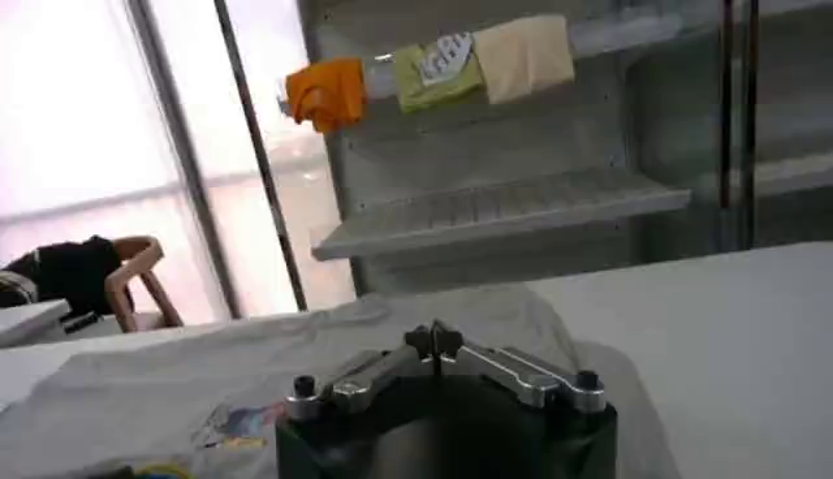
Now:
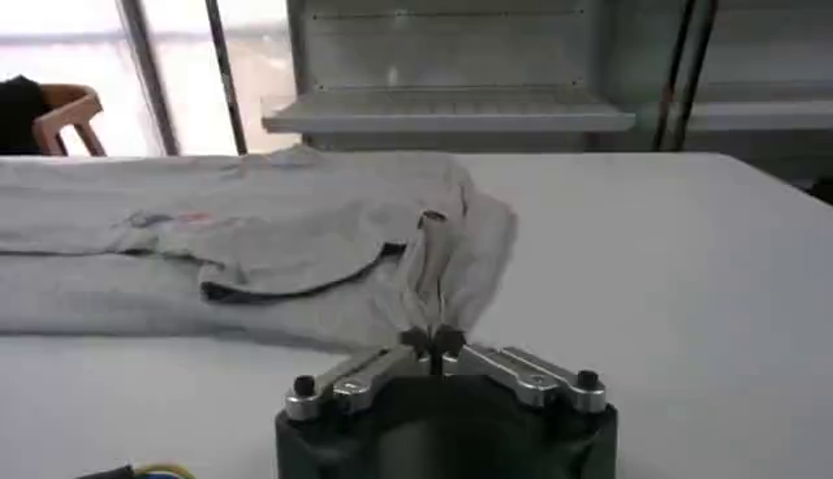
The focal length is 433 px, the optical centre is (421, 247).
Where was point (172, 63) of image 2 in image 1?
[224, 202]
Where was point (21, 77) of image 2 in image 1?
[96, 237]
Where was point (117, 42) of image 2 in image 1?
[177, 192]
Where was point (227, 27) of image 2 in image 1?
[271, 162]
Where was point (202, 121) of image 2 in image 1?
[253, 251]
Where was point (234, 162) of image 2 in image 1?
[303, 323]
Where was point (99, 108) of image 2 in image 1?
[161, 254]
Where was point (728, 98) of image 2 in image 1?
[783, 154]
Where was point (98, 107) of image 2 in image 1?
[159, 253]
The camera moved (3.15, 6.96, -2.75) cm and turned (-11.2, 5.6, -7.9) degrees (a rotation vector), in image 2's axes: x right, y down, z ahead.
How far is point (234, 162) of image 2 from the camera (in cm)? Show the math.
Same point in image 1: (303, 323)
Lens distortion: small
With the camera's turn undone = (303, 323) rotated by (11.2, -5.6, 7.9) degrees = (254, 219)
Disparity in y = 219 − 162 = 57 px
Pixels from centre = 219 − 247 = -28 px
Depth = (focal length × move down − pixels from centre × move ahead) ÷ disparity = (433 × 6.96 − (-28) × (-2.75)) ÷ 57 = (3013.68 − 77) ÷ 57 = 2936.68 ÷ 57 = 51.5 cm
